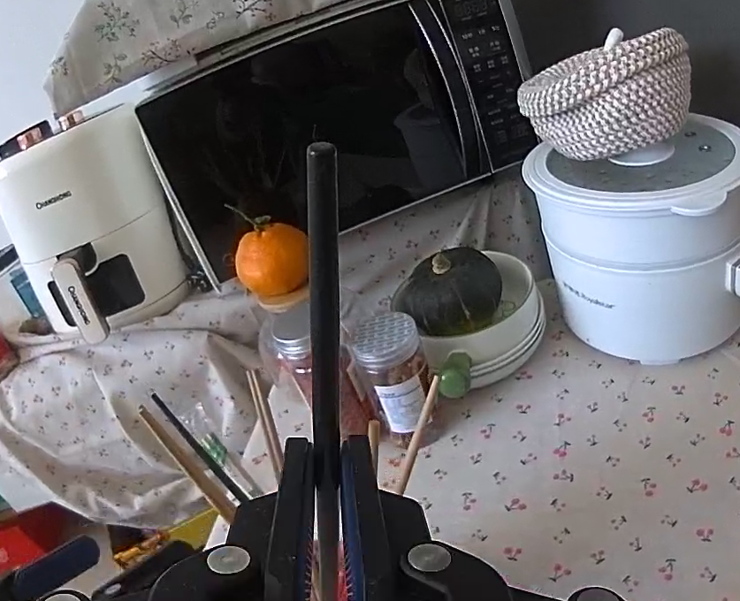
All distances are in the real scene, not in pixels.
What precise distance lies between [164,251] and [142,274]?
0.151 feet

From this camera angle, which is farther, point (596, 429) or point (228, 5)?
point (228, 5)

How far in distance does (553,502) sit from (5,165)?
72.2 cm

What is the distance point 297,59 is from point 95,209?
0.316m

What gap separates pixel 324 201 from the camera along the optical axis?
0.098 m

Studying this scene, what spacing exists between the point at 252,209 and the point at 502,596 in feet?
1.944

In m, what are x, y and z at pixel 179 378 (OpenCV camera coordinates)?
(-0.247, 0.102, 0.677)

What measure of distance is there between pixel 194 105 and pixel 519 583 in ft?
1.813

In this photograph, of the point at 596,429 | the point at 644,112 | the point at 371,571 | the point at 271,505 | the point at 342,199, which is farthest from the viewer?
the point at 342,199

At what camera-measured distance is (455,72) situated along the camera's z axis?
0.592 meters

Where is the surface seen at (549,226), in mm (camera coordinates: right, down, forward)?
(168, -69, 486)

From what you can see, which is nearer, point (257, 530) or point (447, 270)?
point (257, 530)

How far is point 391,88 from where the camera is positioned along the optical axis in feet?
1.954

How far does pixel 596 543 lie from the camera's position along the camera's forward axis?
1.152 feet

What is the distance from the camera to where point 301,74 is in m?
0.564

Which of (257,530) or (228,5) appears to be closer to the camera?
(257,530)

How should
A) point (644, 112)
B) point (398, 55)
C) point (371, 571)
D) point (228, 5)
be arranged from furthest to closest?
point (398, 55)
point (228, 5)
point (644, 112)
point (371, 571)

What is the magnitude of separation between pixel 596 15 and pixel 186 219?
2.049ft

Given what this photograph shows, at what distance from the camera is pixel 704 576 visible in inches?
11.47

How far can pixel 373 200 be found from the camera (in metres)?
0.655

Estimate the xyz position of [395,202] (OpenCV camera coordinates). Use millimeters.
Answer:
(32, -120, 662)

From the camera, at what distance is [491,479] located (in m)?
0.438

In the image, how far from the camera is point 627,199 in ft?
1.274
